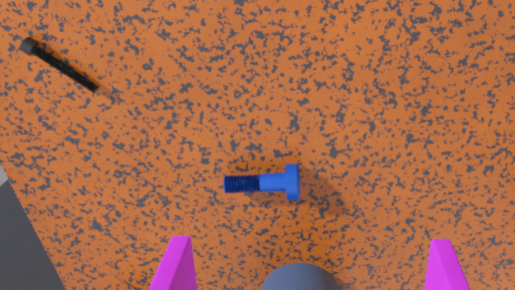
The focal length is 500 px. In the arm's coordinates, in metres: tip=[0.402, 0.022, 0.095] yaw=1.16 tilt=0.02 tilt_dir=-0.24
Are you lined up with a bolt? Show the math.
Bolt: at (266, 182)
Going straight down, the gripper lands at: (312, 68)
Gap right in the picture ≈ -0.028 m
Gap up in the picture ≈ -0.069 m
Picture right, in the arm's axes = (cos(yaw), sin(yaw)) = (cos(1.16), sin(1.16)) = (0.399, 0.917)
Picture up, in the arm's axes = (-sin(yaw), cos(yaw)) = (-0.917, 0.399)
Move = gap right × picture right + gap up × picture up = -0.028 × (0.399, 0.917) + (-0.069) × (-0.917, 0.399) = (0.052, -0.053) m
Goal = tip + move = (0.402, 0.022) + (0.052, -0.053) = (0.454, -0.031) m
Distance to move = √(0.052² + (-0.053)²) = 0.074 m
Lined up (within 0.02 m)? 0.074 ≥ 0.02, so no
